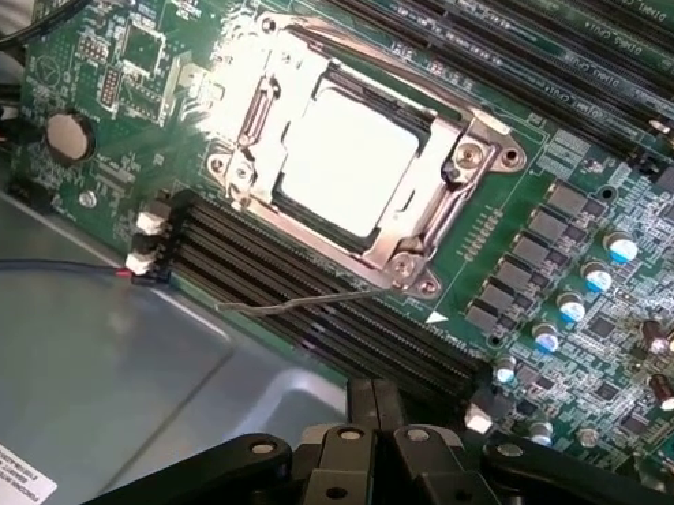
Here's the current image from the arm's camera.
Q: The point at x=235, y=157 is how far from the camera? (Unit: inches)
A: About 8.1 inches
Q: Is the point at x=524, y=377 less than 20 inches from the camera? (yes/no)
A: Yes
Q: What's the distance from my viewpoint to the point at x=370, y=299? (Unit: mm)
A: About 214 millimetres
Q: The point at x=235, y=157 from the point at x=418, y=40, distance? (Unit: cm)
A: About 8.0 centimetres
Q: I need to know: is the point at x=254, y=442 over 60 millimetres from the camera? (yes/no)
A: Yes
